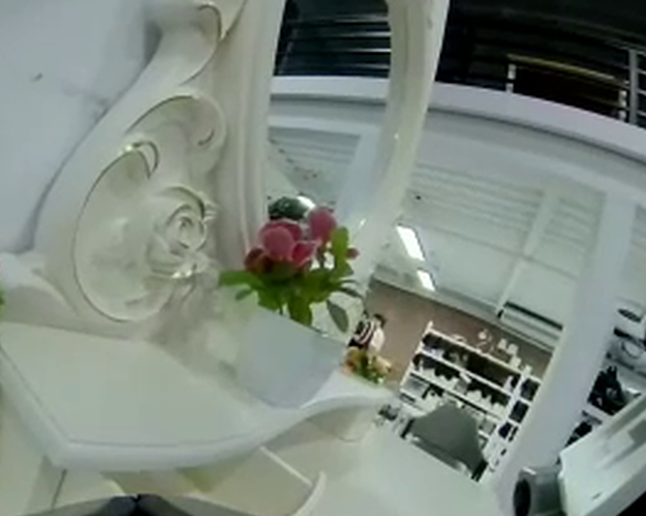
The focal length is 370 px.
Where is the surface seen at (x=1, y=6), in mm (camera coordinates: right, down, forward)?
(-165, -164, 146)

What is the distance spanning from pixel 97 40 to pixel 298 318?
254mm

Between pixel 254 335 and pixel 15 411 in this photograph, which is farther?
pixel 254 335

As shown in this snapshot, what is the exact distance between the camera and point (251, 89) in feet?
0.96

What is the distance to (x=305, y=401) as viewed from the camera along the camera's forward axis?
1.016ft

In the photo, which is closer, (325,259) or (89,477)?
(89,477)

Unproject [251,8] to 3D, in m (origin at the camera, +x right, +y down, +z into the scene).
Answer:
(-0.039, -0.196, 0.274)

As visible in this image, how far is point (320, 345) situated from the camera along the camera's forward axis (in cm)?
28.4

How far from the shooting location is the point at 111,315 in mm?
231

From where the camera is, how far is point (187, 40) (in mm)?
249

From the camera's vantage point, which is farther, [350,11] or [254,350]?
[350,11]

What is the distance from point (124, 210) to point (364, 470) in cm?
48.9

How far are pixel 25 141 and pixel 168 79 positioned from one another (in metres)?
0.11

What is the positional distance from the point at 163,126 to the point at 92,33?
8.3 centimetres

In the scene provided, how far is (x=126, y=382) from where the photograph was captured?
181 mm

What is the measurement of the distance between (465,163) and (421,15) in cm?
275.5

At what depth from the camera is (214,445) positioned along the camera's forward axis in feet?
0.54

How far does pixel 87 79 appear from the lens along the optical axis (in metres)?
0.21

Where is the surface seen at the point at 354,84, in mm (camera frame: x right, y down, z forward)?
(311, -1331, 3014)

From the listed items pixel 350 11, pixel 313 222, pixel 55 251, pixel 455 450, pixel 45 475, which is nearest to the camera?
pixel 45 475

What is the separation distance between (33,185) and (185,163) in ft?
0.38

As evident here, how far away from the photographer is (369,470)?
20.66 inches

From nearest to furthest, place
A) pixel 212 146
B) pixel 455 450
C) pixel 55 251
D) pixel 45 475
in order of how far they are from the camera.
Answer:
1. pixel 45 475
2. pixel 55 251
3. pixel 212 146
4. pixel 455 450
